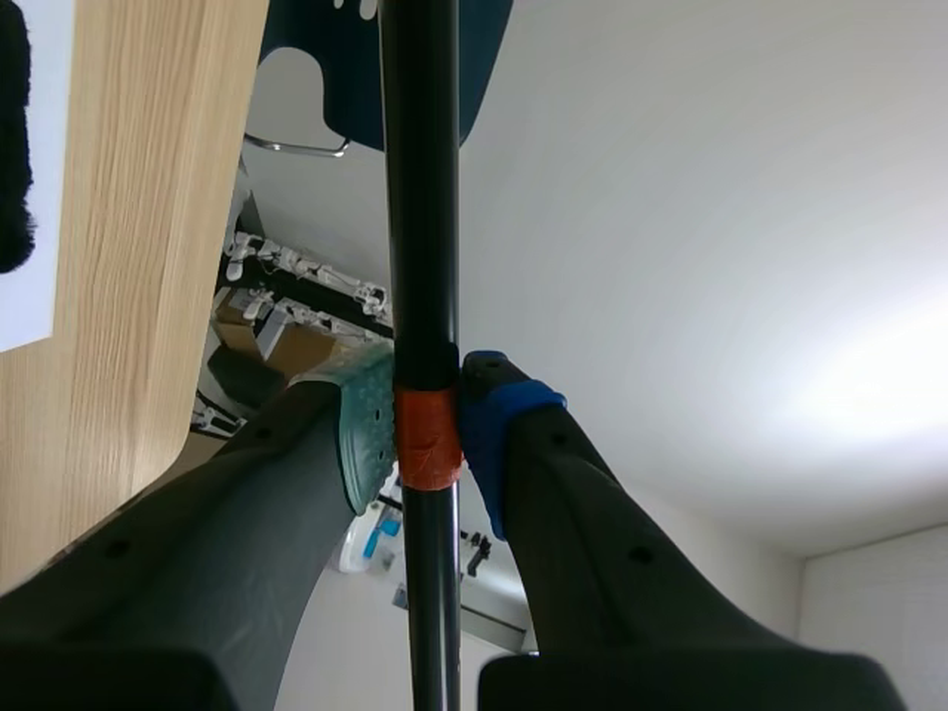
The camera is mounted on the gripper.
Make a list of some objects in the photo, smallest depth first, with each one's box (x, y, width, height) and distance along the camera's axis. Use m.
1. white paper sheet: [0, 0, 74, 351], 0.225 m
2. dark blue plastic chair: [246, 0, 267, 157], 0.852 m
3. cardboard box: [212, 289, 133, 90], 2.254 m

